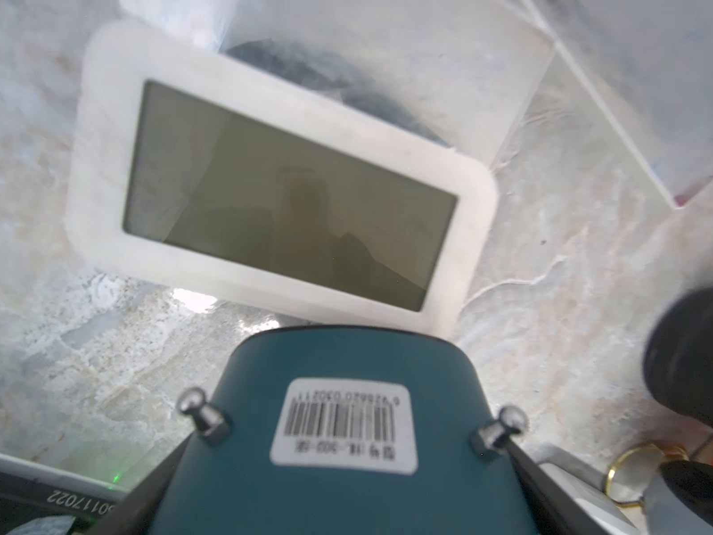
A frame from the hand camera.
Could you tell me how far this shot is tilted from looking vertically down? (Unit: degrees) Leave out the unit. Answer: 17
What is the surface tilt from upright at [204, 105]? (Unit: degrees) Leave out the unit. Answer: 88
